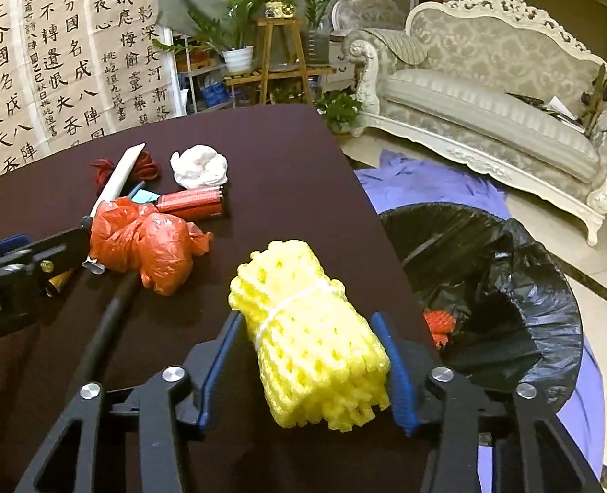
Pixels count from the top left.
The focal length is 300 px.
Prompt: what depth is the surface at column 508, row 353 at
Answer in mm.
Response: Approx. 247 mm.

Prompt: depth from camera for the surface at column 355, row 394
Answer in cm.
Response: Approx. 8.8 cm.

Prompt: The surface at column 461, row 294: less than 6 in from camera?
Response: No.

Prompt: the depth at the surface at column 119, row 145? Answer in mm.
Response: Approx. 341 mm.

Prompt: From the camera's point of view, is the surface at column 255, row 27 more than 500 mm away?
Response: Yes.

